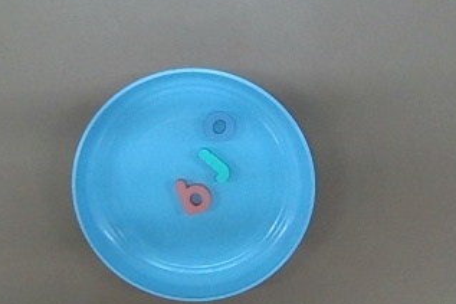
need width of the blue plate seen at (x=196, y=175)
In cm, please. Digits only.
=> 19.6
